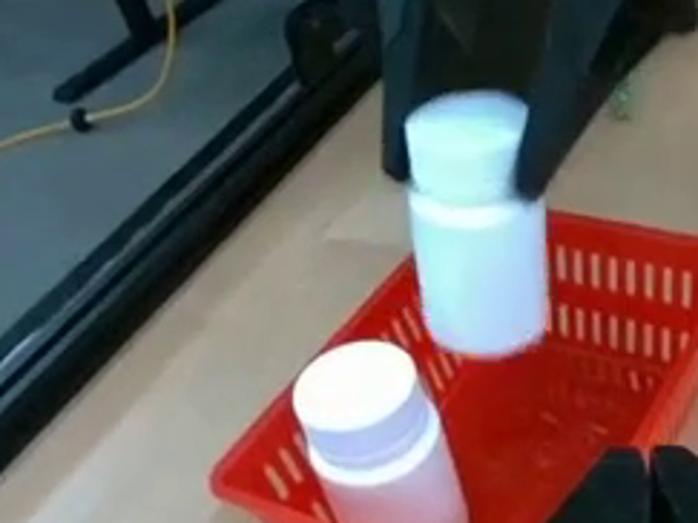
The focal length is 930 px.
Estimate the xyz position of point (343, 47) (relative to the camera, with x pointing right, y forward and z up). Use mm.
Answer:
(-1, 596, 131)

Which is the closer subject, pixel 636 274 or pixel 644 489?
pixel 644 489

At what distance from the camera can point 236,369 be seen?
398 mm

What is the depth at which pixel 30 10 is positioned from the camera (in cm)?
354.9

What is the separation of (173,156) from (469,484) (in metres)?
2.178

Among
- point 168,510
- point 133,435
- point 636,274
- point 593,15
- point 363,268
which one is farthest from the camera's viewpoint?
point 363,268

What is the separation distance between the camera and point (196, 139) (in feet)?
8.081

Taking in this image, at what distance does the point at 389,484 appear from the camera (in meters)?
0.261

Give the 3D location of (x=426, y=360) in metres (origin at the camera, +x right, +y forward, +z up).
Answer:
(0.029, 0.338, -0.036)

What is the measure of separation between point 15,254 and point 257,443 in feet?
6.777

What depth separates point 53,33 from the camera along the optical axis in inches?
130.52

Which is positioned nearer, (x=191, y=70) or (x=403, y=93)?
(x=403, y=93)

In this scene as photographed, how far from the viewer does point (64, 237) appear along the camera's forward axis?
2.235 metres

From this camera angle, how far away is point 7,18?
3.514m

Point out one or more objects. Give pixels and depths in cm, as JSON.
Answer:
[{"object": "upright pill bottle", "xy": [472, 234], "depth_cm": 25.5}]

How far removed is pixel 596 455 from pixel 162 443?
6.59 inches

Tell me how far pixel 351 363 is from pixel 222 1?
3092mm

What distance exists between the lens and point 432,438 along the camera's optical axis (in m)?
0.269
